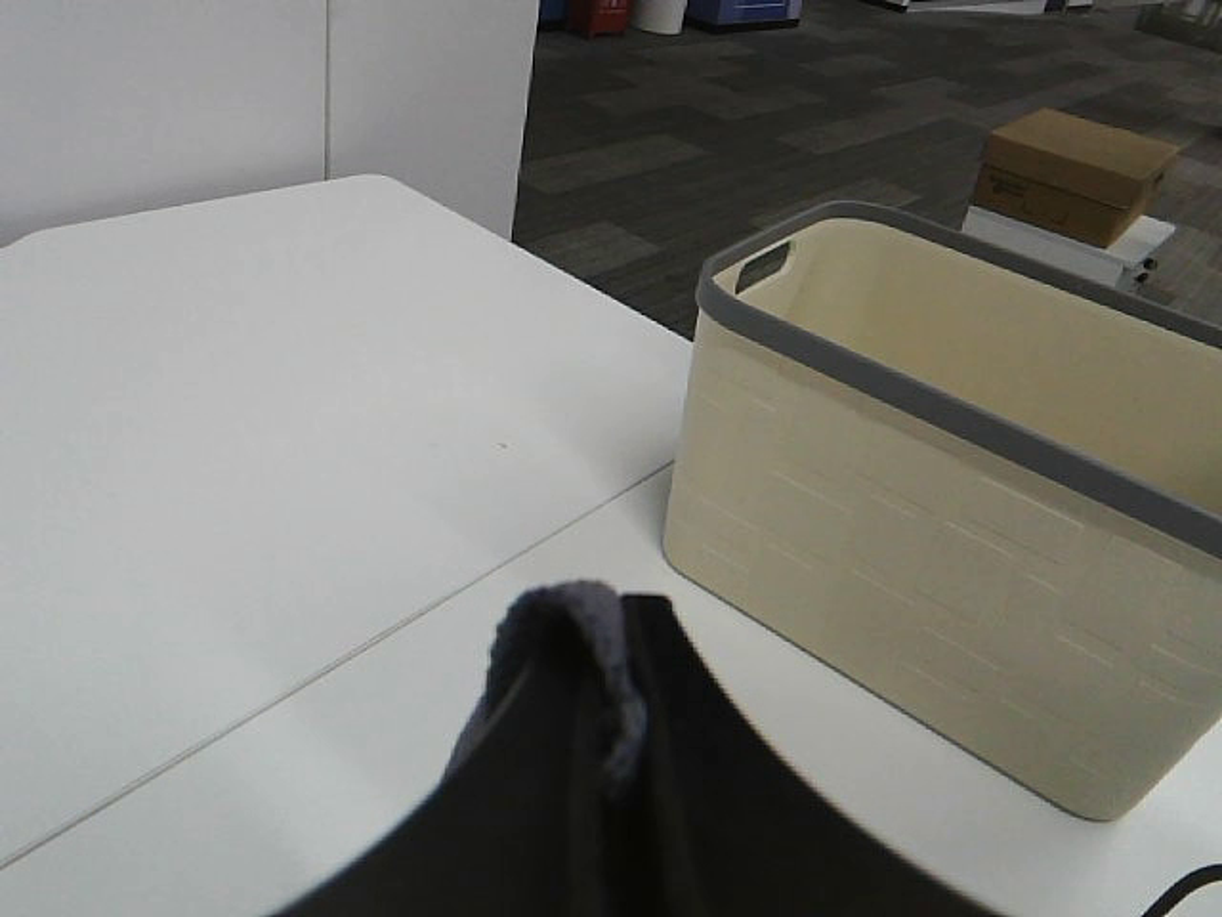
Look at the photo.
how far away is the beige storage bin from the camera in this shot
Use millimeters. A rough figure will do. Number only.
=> 474
